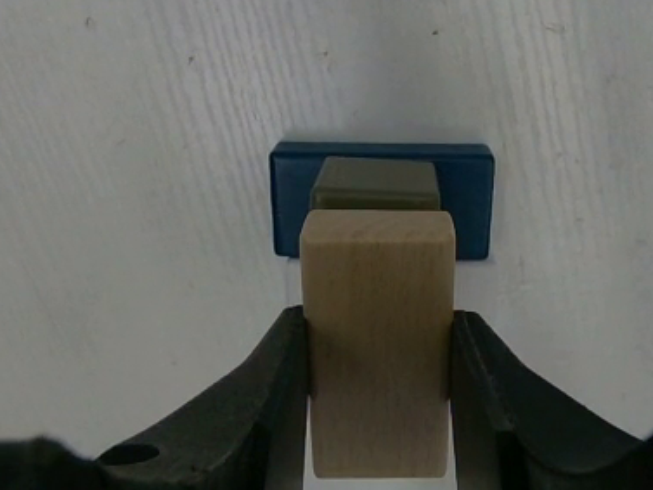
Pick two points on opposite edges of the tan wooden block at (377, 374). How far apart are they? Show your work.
True span ≈ 5.6 cm
Endpoints: (377, 212), (377, 477)
Span in pixels = 477 − 212 = 265 px
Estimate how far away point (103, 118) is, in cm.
18.7
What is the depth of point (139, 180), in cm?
19.3
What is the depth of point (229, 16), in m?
0.177
